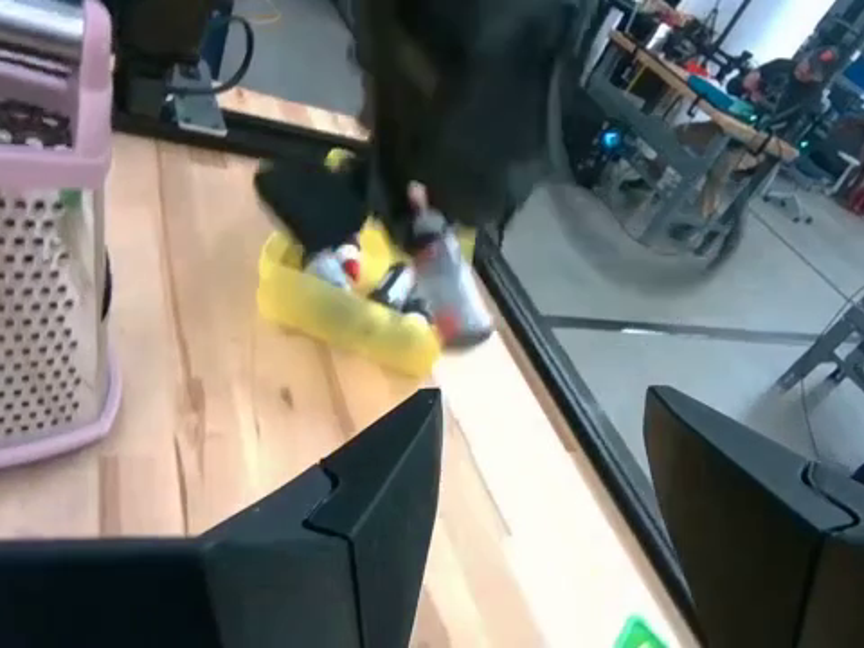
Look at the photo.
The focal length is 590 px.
How far forward is the grater, measured from the fingertips along where the gripper points?
[A] 11 cm
[B] 18 cm
[C] 4 cm
[D] 6 cm
B
I need to center on the grater. Shift left or right?
[A] left
[B] right
A
